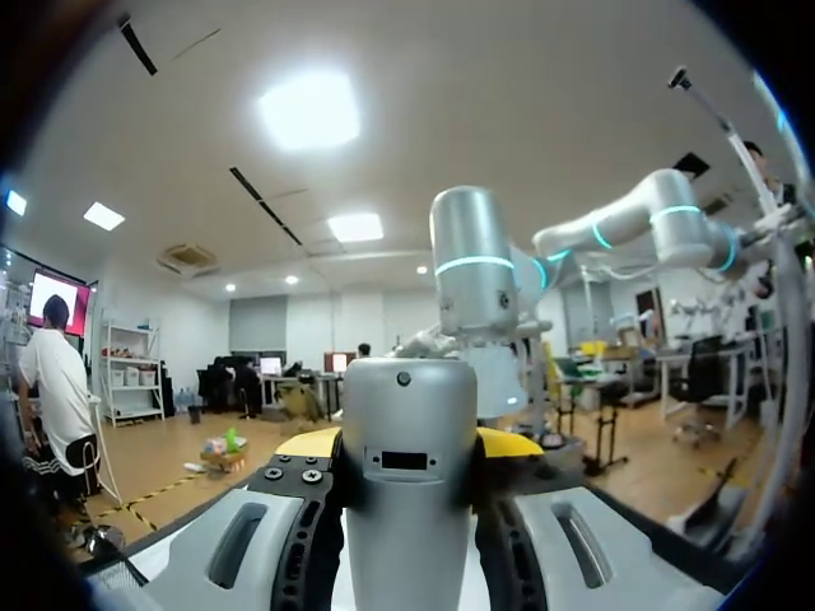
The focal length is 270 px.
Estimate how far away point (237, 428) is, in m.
3.101
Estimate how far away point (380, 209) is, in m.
2.798
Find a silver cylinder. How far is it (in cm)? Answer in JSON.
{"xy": [471, 247], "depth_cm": 29.6}
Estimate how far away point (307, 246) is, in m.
3.463
